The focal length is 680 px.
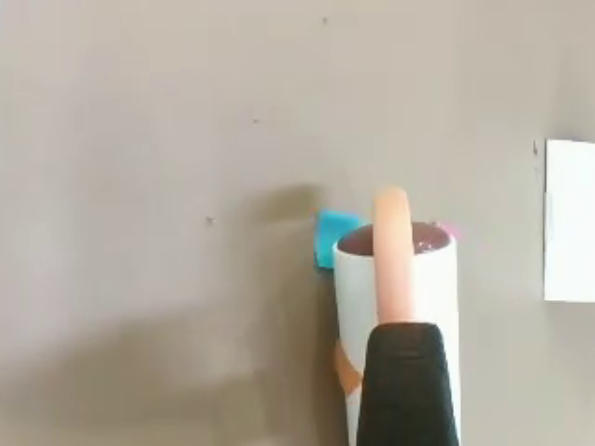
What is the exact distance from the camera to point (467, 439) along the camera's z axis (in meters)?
0.338

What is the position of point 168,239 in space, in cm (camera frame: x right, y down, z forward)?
(-4.0, 0.5, 21.1)

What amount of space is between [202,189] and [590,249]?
0.923 ft

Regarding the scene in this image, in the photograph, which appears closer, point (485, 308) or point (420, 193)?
point (420, 193)

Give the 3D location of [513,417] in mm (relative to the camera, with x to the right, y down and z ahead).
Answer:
(129, 114, 377)

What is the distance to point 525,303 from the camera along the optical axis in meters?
0.387

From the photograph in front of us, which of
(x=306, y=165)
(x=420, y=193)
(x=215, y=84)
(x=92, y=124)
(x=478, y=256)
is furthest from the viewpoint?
(x=478, y=256)

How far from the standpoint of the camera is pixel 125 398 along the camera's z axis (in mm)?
198

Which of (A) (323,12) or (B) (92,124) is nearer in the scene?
(B) (92,124)

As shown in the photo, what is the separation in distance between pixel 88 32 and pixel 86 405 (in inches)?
4.31

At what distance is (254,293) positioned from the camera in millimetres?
235

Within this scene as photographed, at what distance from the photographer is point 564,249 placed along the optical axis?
15.82 inches

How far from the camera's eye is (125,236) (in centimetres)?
20.0

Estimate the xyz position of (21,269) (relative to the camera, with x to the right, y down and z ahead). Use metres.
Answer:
(-0.076, 0.011, 0.176)

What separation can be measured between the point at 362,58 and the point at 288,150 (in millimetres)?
61

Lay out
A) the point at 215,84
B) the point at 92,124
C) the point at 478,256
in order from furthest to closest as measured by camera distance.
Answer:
the point at 478,256 → the point at 215,84 → the point at 92,124

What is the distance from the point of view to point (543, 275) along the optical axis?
40.4 centimetres

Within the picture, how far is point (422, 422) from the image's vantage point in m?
0.123

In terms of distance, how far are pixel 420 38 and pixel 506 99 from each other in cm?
8.7

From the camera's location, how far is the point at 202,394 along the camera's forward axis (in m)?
0.218

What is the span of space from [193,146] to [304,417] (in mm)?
111

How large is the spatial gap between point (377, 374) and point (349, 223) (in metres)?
0.128

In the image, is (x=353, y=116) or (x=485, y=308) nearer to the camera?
(x=353, y=116)
